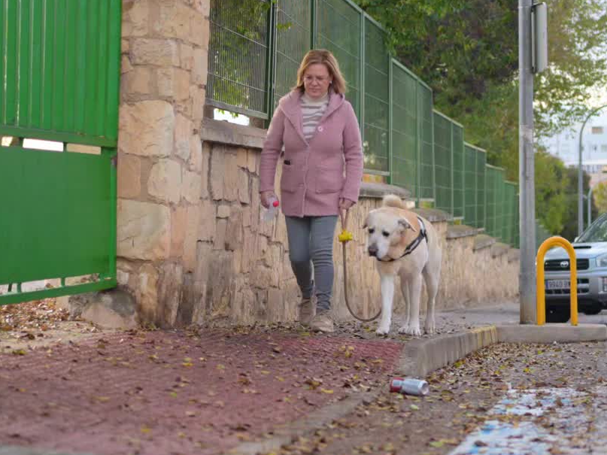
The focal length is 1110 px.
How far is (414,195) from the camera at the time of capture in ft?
61.3

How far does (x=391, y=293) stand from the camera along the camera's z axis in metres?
9.07

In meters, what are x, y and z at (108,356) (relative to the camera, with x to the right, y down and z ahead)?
(-1.14, 0.75, 6.50)

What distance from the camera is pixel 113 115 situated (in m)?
7.86

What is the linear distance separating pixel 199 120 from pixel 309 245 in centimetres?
132

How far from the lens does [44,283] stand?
7.79 meters

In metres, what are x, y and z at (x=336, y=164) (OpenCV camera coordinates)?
(0.26, -0.50, 8.71)

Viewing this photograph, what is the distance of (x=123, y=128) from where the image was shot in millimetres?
7912

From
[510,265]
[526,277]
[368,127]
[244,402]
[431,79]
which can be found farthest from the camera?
[510,265]

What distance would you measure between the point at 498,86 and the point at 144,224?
19162mm

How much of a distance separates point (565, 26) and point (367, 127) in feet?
56.4

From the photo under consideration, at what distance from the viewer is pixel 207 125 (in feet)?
28.6

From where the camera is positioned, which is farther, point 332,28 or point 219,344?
point 332,28

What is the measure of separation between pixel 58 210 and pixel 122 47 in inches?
57.3

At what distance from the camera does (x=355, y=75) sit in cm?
1454

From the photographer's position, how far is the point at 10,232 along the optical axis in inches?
263

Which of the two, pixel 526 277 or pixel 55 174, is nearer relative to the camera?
pixel 55 174

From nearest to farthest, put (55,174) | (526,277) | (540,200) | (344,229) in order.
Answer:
1. (55,174)
2. (344,229)
3. (526,277)
4. (540,200)

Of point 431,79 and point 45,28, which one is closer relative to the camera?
point 45,28

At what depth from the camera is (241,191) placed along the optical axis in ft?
31.2

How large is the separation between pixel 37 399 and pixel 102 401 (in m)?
0.30

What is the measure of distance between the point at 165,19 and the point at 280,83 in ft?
11.6

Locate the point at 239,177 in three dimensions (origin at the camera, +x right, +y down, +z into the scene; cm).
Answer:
(-55, -43, 948)
